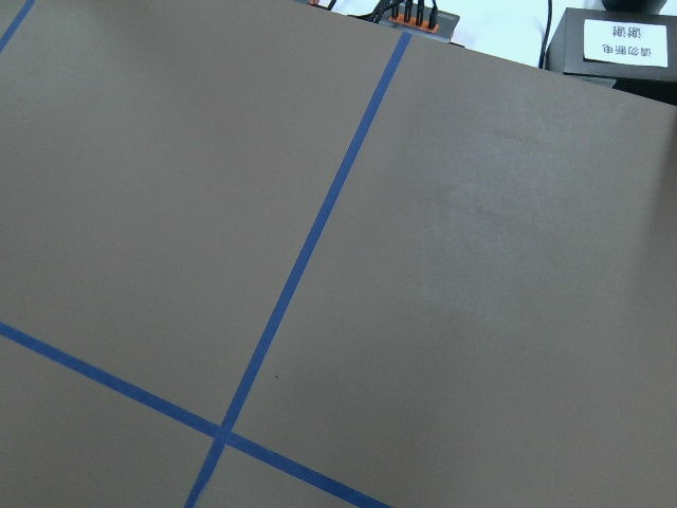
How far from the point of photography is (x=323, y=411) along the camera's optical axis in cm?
38.2

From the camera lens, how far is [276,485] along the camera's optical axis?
0.37 metres

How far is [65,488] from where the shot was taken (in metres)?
0.38

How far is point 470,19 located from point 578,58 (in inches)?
6.06

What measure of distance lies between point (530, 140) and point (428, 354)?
0.21 metres

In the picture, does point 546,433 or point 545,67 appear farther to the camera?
point 545,67

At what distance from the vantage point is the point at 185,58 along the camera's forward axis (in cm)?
48.8

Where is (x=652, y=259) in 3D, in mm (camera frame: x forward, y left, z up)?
(391, -250, -6)

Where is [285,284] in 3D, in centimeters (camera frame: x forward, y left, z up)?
(41.4, 4.6, -2.7)

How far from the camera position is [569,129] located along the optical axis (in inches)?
16.88

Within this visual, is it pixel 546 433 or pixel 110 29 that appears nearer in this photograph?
pixel 546 433

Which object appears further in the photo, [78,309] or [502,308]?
[78,309]

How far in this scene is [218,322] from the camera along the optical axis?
410mm

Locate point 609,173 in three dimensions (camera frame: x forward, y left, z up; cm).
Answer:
(41.4, -22.9, 6.7)

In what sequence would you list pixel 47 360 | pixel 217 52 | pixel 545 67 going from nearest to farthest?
1. pixel 47 360
2. pixel 217 52
3. pixel 545 67

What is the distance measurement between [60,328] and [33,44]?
0.31 meters

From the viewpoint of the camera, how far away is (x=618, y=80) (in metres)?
0.48

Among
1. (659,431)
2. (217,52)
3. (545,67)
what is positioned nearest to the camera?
(659,431)

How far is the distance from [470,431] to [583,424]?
0.272 ft

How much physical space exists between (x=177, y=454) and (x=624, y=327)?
1.188 ft

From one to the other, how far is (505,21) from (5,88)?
55.5cm

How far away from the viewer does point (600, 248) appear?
397 mm

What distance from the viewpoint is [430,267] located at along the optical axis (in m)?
0.41
